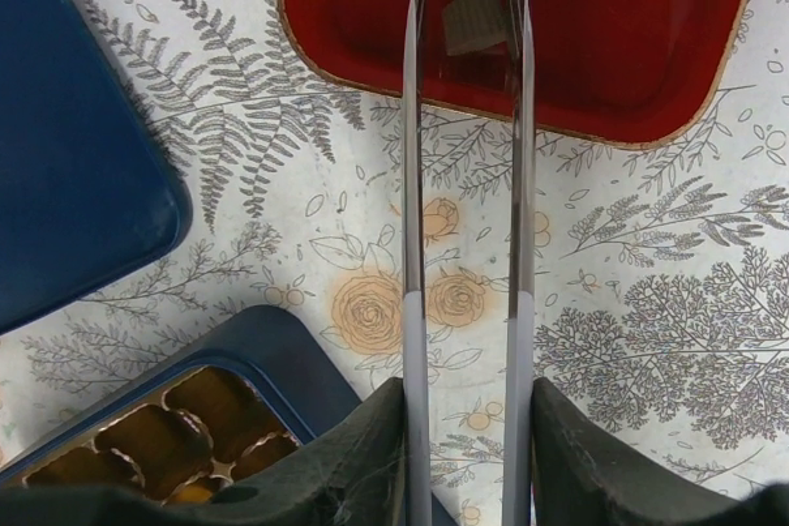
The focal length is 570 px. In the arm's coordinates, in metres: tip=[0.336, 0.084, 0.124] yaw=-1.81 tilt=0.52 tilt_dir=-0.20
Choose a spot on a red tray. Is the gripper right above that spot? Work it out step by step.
Red tray: pixel (618, 67)
Spot straight below the gripper: (477, 267)
Gap right in the image ~ 0.058 m
Gap up in the image ~ 0.085 m
Image right, in the arm's axes = (cos(yaw), sin(yaw)) = (cos(-1.81), sin(-1.81)) = (-0.237, -0.972)
Image up, in the arm's axes = (-sin(yaw), cos(yaw)) = (0.972, -0.237)
Move = gap right * image right + gap up * image up = 0.058 * (-0.237, -0.972) + 0.085 * (0.972, -0.237) = (0.069, -0.077) m
New position = tip + move = (0.336, 0.084) + (0.069, -0.077) = (0.405, 0.007) m
Distance to move = sqrt(0.069**2 + (-0.077)**2) = 0.103 m
Lined up (within 0.02 m)? 0.103 >= 0.02, so no
